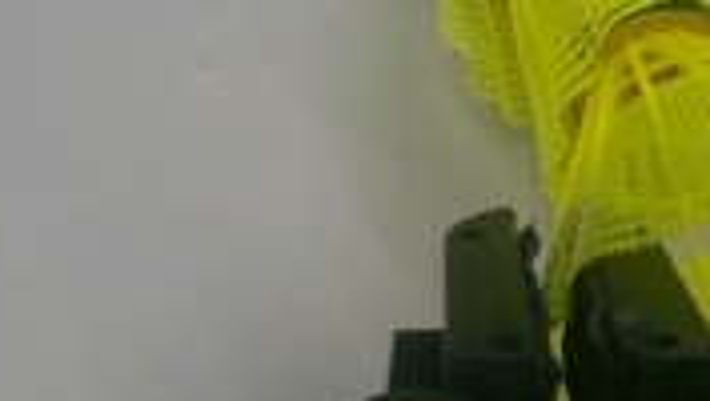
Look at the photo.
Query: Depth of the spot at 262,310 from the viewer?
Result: 13.4 centimeters
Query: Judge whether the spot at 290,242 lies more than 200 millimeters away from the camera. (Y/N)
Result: N
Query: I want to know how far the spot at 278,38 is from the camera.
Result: 16.6 centimeters
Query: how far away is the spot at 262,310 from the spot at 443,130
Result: 4.7 centimeters
